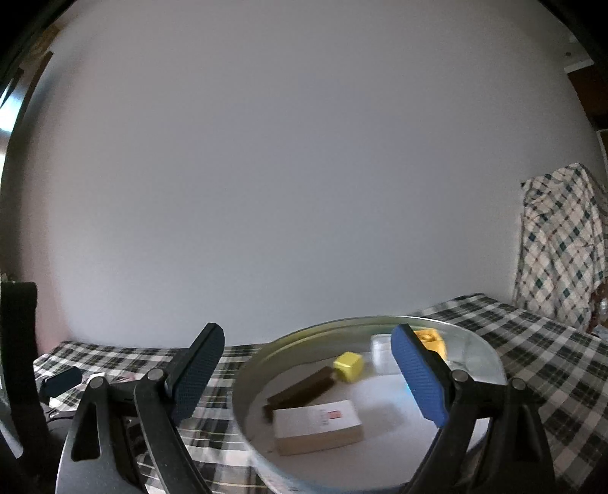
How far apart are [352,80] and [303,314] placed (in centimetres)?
48.0

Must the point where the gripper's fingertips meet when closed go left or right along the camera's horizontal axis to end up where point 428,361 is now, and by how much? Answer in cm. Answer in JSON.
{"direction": "right", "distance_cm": 4.5}

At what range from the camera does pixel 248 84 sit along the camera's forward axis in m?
0.343

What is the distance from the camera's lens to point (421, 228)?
424mm

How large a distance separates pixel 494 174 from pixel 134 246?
0.863 meters

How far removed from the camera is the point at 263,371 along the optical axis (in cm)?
25.3

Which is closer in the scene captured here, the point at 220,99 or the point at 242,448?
the point at 242,448

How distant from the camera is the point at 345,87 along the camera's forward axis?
0.362 meters

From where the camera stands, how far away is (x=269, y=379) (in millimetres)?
263

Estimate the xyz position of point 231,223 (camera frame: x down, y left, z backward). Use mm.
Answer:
(-67, 130, -387)

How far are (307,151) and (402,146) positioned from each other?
192 mm

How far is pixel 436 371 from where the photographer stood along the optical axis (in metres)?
0.067

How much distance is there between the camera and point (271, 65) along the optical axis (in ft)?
1.108

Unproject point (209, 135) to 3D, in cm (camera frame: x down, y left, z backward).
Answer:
(-23.5, 17.9, -35.8)

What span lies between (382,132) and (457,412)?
1.519ft

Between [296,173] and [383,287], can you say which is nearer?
[296,173]

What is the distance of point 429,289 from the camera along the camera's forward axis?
1.461 ft

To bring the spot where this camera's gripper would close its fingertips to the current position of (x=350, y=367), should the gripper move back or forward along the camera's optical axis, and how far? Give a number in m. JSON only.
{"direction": "forward", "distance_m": 0.124}

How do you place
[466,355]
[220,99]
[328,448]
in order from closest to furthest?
[328,448]
[466,355]
[220,99]

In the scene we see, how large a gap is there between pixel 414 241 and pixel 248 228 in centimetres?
31.8

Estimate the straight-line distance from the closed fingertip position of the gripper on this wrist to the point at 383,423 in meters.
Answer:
0.156

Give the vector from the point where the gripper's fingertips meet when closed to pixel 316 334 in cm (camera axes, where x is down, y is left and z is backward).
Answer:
(6.3, -1.3, -17.9)

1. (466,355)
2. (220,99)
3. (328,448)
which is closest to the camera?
(328,448)

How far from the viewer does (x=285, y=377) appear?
0.278 metres

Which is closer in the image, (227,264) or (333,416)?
(333,416)

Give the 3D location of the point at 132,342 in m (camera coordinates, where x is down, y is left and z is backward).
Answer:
(0.181, 0.393, -0.392)

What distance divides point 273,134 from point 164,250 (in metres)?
0.295
